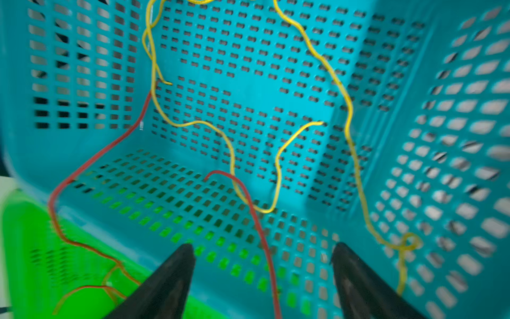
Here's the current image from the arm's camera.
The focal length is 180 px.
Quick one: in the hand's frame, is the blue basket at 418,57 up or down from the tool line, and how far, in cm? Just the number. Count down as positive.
-8.8
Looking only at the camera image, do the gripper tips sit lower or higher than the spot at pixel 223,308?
higher
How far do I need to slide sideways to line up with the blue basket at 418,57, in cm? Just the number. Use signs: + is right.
+12.6
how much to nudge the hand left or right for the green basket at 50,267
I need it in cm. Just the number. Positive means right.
-27.7
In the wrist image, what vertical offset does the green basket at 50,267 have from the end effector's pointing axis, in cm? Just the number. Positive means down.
+14.4
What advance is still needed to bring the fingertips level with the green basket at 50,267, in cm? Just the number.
8.4
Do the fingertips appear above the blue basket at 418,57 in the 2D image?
no
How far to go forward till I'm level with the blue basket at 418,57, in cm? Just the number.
9.6
